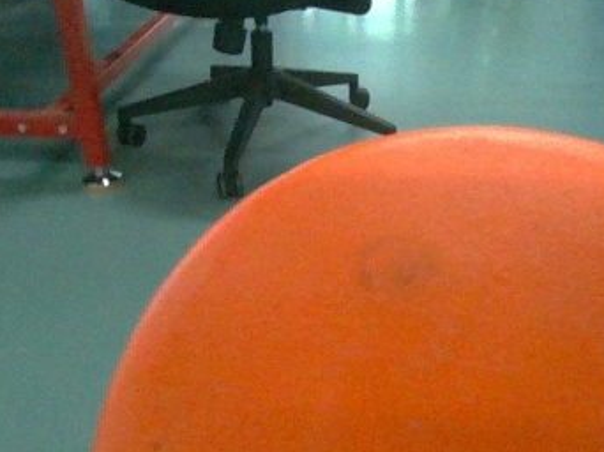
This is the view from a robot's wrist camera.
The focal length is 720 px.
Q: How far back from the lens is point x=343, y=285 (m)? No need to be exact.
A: About 0.08 meters.
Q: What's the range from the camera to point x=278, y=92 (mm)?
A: About 1621 millimeters.
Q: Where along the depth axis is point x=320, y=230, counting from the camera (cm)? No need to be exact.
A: About 8 centimeters.
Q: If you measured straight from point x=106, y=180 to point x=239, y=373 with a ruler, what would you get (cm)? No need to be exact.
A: That's roughly 148 centimeters.
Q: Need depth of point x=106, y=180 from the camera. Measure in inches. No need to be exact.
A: Looks like 59 inches.
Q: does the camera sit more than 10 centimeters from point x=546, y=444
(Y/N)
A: N
